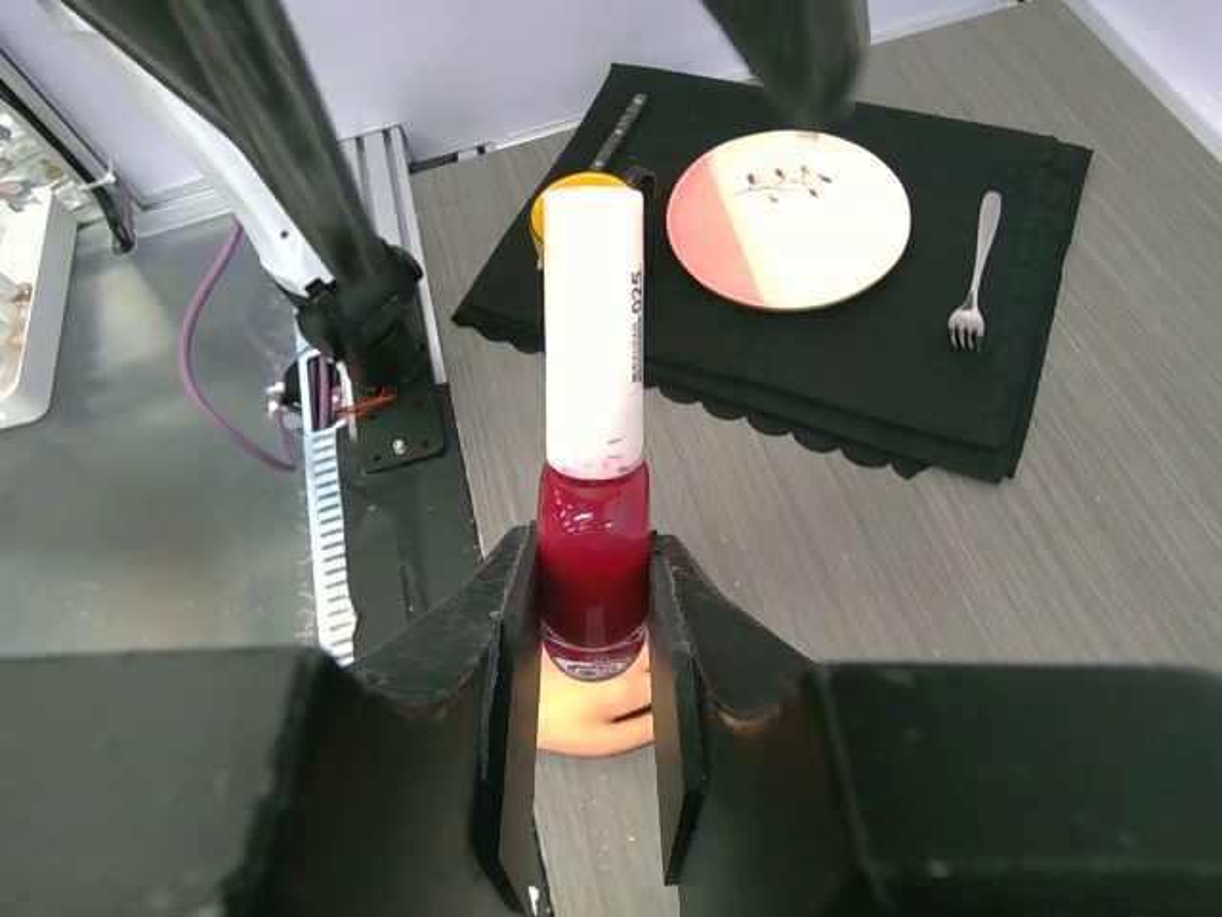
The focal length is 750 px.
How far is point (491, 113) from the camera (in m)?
0.805
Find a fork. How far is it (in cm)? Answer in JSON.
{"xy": [976, 268], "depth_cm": 61.3}
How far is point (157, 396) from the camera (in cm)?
66.2
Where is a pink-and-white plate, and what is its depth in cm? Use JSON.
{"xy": [787, 216], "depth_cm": 65.9}
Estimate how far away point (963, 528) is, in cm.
52.5
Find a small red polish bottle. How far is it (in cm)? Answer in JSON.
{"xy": [594, 574], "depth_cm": 12.4}
